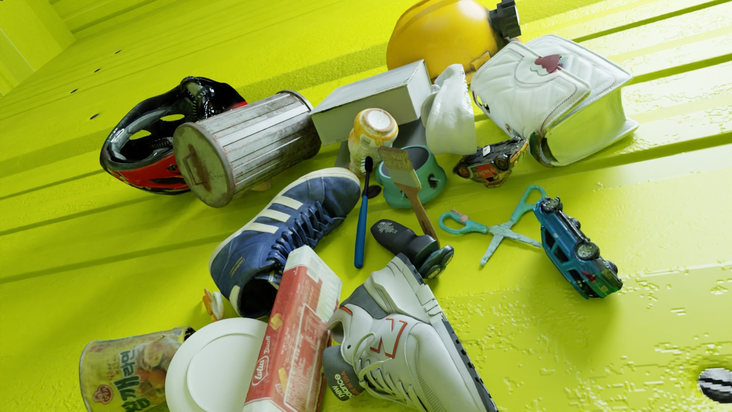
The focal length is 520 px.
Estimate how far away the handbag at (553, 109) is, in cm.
69.1
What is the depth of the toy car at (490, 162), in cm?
65.4
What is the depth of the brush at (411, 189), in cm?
58.2
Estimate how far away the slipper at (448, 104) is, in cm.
73.6
